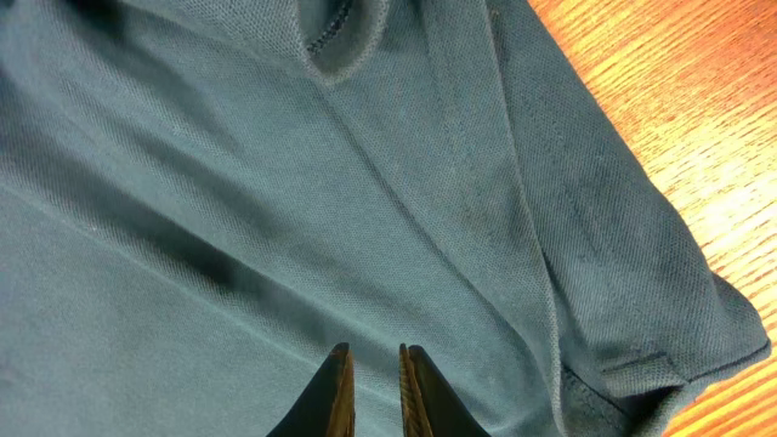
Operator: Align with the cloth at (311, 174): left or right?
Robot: left
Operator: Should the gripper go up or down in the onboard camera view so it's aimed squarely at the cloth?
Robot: up
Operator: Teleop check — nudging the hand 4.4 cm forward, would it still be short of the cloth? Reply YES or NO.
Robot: YES
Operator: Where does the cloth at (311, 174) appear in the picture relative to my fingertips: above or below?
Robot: above
